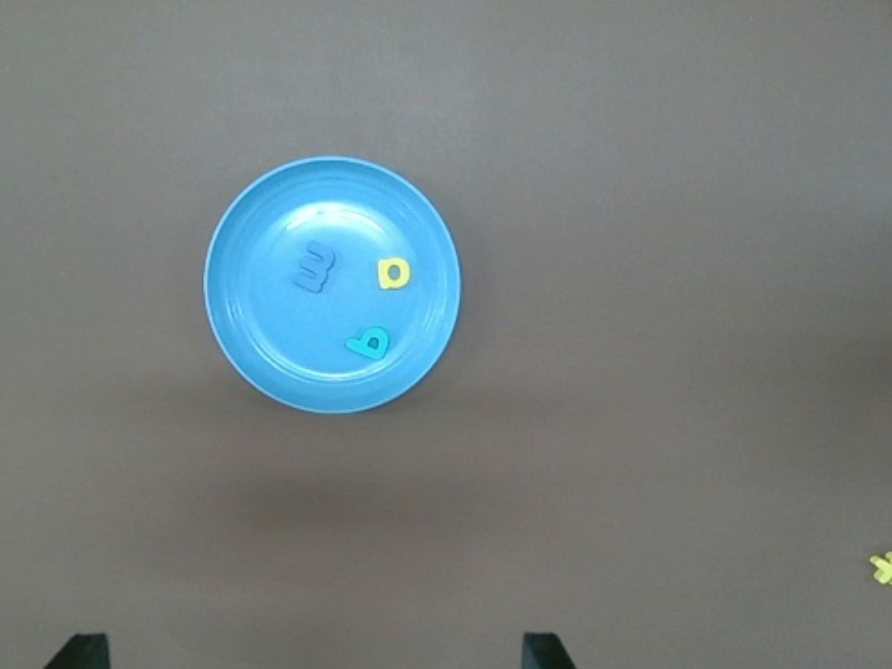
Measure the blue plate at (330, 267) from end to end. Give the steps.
Actual span: about 19.6 cm
Edges: (332, 157), (332, 412)
Span in the image = 412 - 157 = 255 px
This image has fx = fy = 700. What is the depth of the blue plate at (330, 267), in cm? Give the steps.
Depth = focal length * actual span / span in the image = 700 * 19.6 / 255 = 53.8 cm
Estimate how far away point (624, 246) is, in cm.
55.4
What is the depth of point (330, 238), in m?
0.549
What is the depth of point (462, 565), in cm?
61.1
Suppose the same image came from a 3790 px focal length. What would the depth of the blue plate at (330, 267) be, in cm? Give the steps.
Depth = focal length * actual span / span in the image = 3790 * 19.6 / 255 = 291.3 cm
